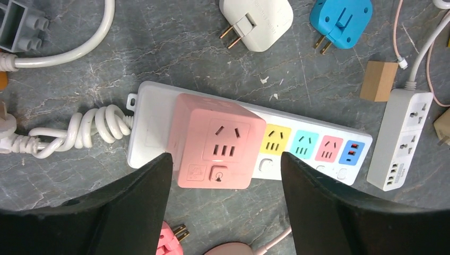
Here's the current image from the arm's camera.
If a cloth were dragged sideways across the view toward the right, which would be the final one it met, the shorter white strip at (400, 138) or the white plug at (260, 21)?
The shorter white strip
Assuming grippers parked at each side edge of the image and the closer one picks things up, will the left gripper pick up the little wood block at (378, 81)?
No
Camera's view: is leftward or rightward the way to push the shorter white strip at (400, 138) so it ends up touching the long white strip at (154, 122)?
Leftward
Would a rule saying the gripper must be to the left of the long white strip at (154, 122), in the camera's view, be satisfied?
No
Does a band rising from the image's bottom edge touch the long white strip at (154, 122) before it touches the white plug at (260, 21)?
Yes
